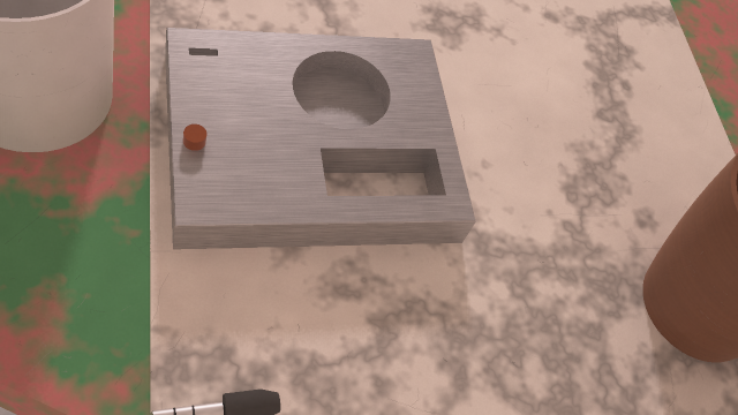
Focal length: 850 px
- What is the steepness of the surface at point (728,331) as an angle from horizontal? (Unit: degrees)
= 83
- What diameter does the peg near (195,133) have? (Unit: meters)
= 0.01
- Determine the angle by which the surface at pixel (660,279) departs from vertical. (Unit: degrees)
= 9
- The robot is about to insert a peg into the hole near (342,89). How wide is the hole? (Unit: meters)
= 0.05
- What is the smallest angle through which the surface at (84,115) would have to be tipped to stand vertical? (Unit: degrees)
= 2
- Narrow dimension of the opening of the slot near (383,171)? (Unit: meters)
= 0.03
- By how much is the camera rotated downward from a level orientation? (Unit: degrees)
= 55
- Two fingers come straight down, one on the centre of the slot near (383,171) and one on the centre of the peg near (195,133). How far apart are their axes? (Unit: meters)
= 0.09
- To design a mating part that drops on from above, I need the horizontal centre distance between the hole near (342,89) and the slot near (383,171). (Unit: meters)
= 0.05
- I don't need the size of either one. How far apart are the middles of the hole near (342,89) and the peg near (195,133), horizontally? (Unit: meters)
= 0.08
